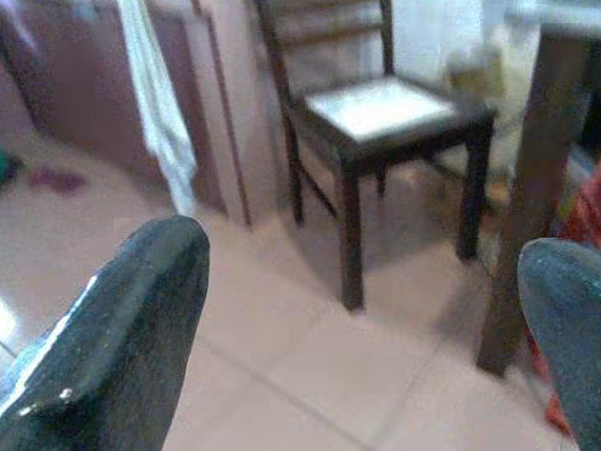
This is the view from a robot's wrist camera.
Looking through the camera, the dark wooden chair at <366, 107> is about one hundred nine centimetres away.
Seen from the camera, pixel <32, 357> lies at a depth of six centimetres.
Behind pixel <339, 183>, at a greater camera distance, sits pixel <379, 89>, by twenty centimetres.
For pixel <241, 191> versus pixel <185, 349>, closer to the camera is pixel <185, 349>.
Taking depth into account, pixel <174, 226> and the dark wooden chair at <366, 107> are one hundred five centimetres apart.
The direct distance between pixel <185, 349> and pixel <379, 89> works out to one hundred fifteen centimetres.
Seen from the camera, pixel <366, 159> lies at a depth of ninety-four centimetres.
